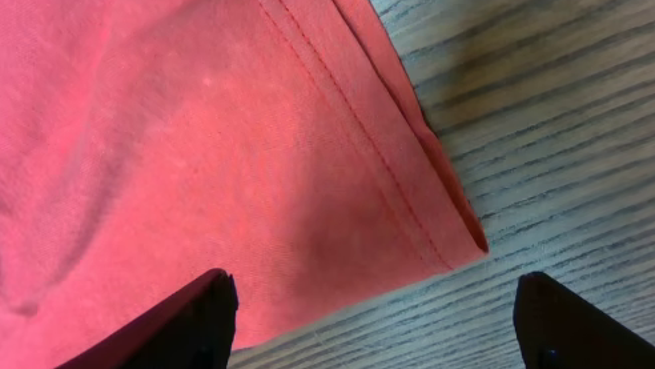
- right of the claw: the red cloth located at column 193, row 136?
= no
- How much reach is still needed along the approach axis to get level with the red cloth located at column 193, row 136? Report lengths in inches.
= 2.4
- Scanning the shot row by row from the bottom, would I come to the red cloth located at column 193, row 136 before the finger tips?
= no
